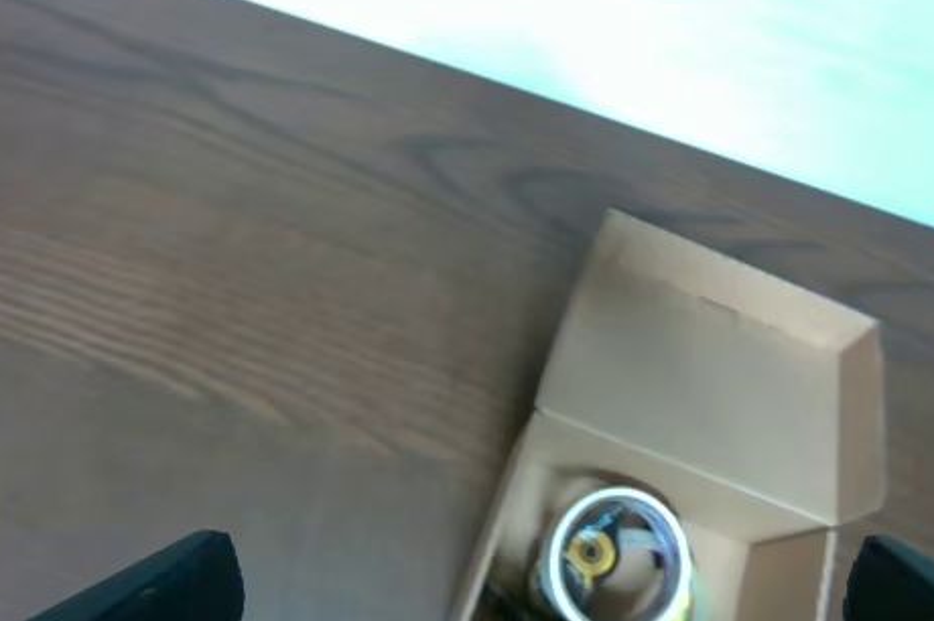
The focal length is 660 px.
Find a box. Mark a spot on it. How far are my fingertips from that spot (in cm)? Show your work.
Where the fingertips would meet: at (533, 571), depth ≈ 9.5 cm
Box: at (707, 404), depth ≈ 40.8 cm
Ahead = object depth − fingertip depth = 40.8 − 9.5 = 31.3 cm
Right of the fingertips ≈ 10.4 cm
Down from the fingertips ≈ 0.8 cm
Distance = √(ahead² + right² + down²) = √(31.3² + 10.4² + 0.8²) = 33.0 cm
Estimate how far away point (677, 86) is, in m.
0.563
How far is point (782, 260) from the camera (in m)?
0.580
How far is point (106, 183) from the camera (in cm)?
48.8
